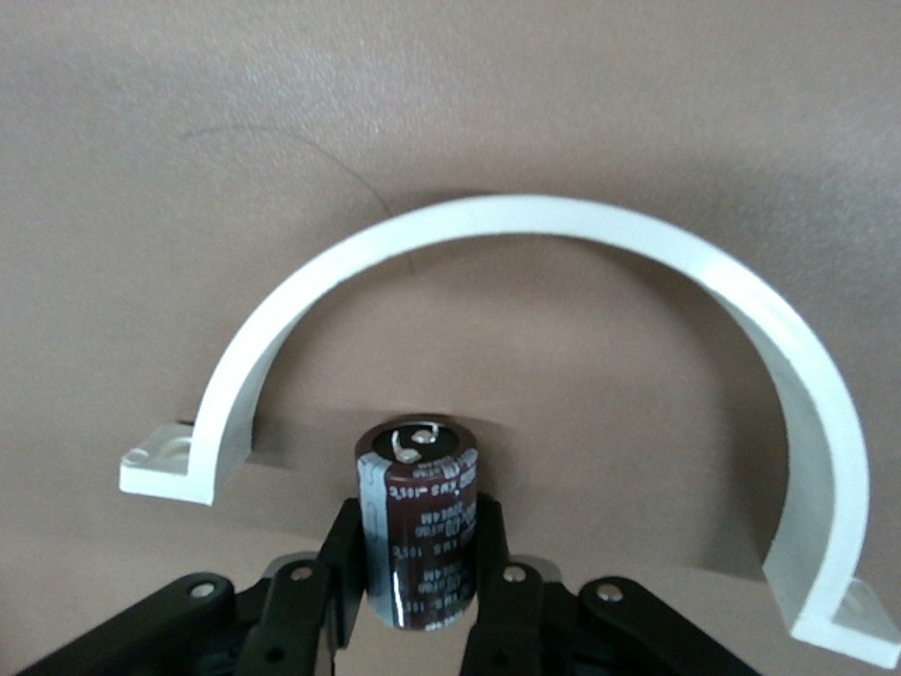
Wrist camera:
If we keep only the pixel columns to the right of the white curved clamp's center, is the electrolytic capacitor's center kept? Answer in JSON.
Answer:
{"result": "no"}
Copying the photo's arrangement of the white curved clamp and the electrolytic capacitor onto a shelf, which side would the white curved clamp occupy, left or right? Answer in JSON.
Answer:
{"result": "right"}
